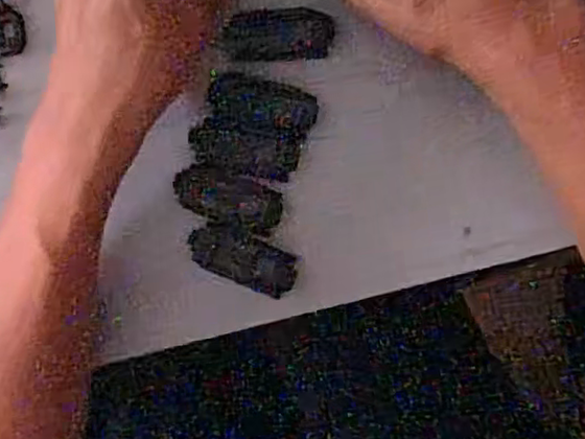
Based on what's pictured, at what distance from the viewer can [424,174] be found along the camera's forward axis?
0.337m

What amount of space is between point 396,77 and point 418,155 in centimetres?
3.8

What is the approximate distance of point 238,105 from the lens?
0.316 metres

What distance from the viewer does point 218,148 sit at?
1.042ft

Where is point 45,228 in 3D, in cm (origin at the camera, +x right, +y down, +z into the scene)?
(-9.4, 0.3, 25.5)

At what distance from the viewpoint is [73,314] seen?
271 millimetres

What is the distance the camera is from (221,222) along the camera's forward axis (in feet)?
1.048

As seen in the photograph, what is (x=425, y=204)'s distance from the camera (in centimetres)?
33.9

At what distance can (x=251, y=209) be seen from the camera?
0.322 meters

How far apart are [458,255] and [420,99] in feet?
0.250

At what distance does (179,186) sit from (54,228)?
2.89 inches

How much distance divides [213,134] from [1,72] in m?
0.110

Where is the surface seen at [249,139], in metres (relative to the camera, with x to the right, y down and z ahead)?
(-0.021, -0.038, 0.319)

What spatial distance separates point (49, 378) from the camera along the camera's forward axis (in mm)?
265

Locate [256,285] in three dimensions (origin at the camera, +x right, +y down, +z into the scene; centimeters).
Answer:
(-1.7, 3.0, 32.1)

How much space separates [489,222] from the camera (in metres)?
0.331
